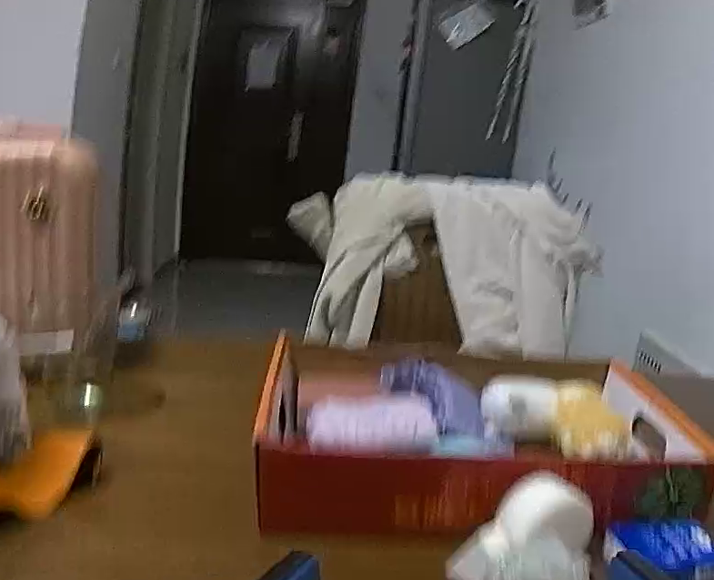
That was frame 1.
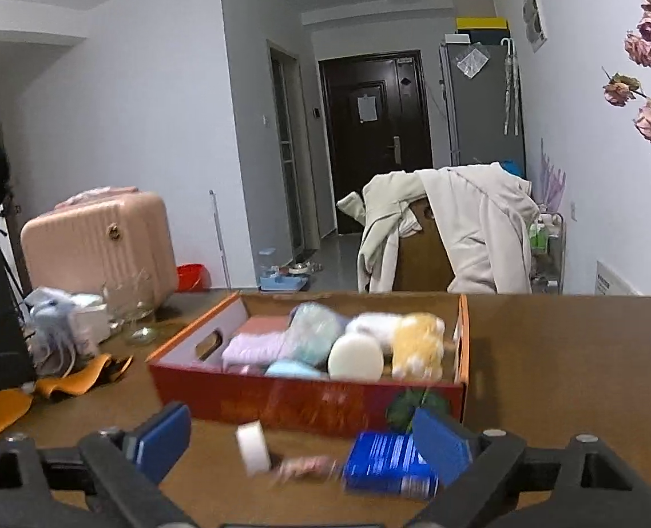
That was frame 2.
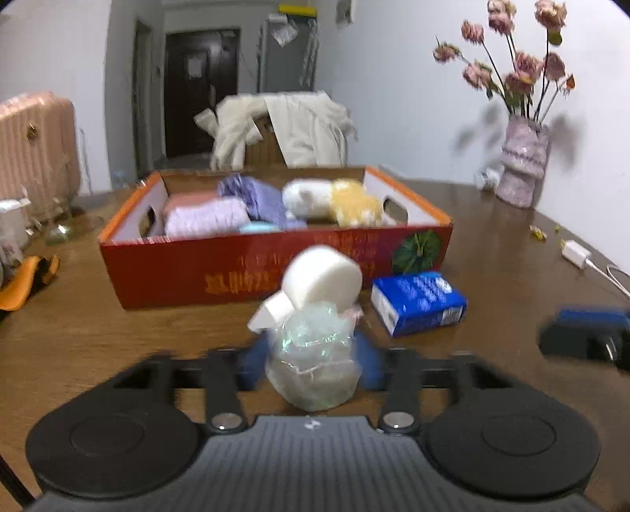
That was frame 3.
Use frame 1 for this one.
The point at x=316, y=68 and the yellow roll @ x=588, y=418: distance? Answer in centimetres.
462.4 centimetres
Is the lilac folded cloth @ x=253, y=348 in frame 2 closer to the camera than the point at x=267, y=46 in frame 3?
yes
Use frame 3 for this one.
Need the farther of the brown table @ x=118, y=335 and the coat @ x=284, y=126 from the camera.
the coat
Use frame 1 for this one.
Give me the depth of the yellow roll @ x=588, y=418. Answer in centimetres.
54.6 centimetres
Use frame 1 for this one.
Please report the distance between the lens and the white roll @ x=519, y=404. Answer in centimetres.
56.9 centimetres
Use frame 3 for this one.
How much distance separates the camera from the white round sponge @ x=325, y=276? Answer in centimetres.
21.2 centimetres
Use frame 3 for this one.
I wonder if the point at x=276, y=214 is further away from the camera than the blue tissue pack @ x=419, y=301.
yes
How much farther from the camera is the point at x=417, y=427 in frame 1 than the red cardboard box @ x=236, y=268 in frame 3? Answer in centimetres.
28.0 centimetres
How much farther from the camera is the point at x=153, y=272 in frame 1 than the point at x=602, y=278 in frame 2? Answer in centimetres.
321.4 centimetres
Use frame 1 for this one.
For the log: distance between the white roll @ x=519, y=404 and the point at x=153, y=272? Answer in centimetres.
428.3 centimetres
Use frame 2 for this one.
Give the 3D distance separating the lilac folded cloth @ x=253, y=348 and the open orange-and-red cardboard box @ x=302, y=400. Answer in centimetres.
14.8 centimetres
